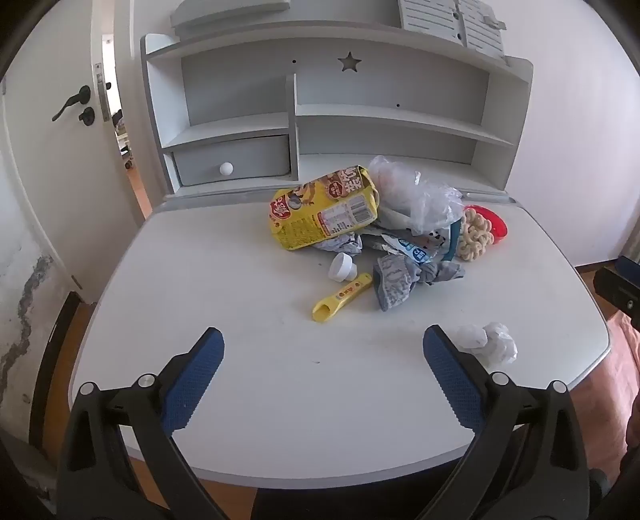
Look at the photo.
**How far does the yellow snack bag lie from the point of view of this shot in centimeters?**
~25.4 cm

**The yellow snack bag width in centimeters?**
~6.6 cm

